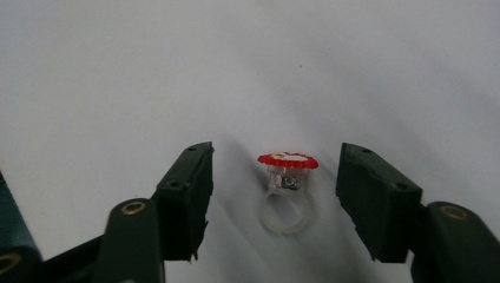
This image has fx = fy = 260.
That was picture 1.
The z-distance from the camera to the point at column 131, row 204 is 6 centimetres.
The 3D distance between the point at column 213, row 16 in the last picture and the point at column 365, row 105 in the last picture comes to 9 centimetres.
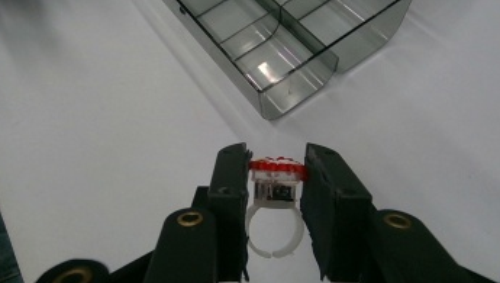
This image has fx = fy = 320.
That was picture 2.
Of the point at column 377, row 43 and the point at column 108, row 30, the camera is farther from the point at column 108, row 30.
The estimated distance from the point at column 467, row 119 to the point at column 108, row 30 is 29 centimetres.
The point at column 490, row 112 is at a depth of 21 centimetres.
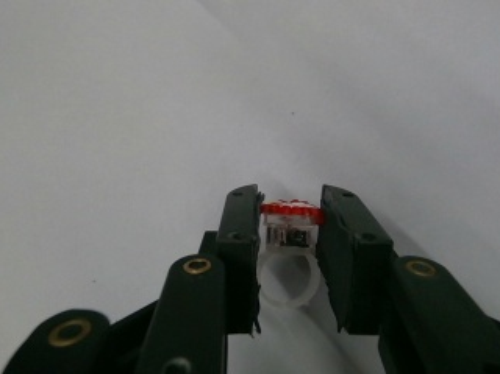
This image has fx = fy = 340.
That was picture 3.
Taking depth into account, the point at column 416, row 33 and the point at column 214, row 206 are 11 centimetres apart.
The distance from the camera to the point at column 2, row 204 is 15 centimetres.
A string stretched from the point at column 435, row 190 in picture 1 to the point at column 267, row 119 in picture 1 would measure 8 centimetres.
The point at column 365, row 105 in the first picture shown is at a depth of 12 centimetres.
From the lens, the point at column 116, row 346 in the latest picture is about 6 centimetres away.
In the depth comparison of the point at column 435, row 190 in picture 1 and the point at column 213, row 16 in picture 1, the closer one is the point at column 435, row 190 in picture 1.
